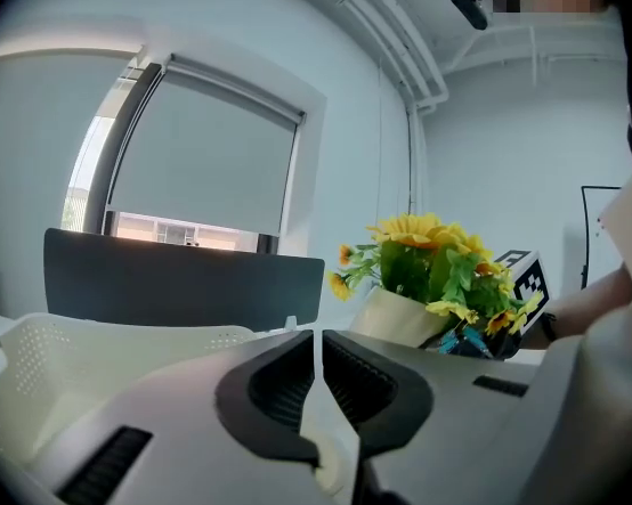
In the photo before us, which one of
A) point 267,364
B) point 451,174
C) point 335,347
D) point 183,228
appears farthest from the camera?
point 451,174

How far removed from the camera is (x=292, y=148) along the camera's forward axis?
78.5 centimetres

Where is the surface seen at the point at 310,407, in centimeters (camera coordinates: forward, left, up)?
(24.6, 0.9, -27.4)

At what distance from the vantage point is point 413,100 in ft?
4.206

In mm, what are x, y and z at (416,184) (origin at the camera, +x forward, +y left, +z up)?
(1314, -878, 593)

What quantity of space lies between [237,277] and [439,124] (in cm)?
226.5

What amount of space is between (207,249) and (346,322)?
1.989 feet

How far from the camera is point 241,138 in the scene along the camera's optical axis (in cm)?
61.7

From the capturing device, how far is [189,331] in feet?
0.671

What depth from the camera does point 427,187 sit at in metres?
1.419

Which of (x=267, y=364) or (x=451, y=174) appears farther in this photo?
(x=451, y=174)

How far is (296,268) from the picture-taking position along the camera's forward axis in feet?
1.723

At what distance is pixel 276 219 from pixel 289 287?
14.88 inches

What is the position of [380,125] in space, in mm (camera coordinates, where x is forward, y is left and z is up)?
(988, -446, 874)

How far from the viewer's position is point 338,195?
0.743 meters

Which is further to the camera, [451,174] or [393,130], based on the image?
[451,174]

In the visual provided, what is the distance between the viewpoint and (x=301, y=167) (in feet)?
2.393

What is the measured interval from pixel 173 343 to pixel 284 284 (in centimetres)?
33.7

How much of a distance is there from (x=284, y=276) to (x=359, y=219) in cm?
54.0

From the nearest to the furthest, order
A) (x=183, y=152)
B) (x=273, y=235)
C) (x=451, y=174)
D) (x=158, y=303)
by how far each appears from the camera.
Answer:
(x=158, y=303)
(x=183, y=152)
(x=273, y=235)
(x=451, y=174)

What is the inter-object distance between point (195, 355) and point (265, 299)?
0.267 metres

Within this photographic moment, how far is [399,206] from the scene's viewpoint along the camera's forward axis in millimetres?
1208

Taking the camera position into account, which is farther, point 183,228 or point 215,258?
point 183,228
